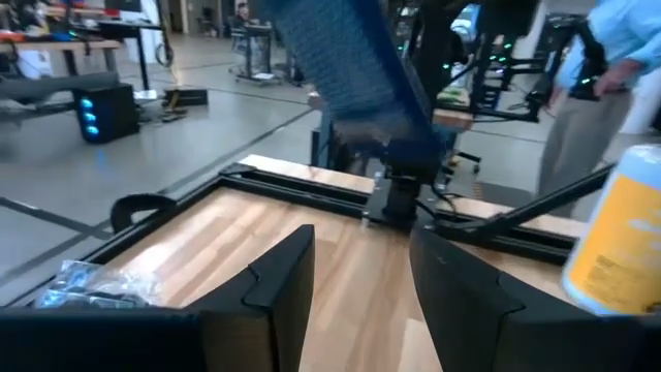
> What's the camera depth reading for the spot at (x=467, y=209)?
Depth: 67.8 cm.
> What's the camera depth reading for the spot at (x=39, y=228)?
Looks like 201.7 cm.
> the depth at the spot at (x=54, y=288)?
It's 32.2 cm away.
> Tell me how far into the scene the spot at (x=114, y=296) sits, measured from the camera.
Approximately 32.3 cm.
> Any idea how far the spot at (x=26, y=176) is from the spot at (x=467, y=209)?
Around 331.8 cm, point to point.
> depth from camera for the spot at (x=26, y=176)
Maybe 261.2 cm.
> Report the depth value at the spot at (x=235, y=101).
Roughly 525.2 cm.
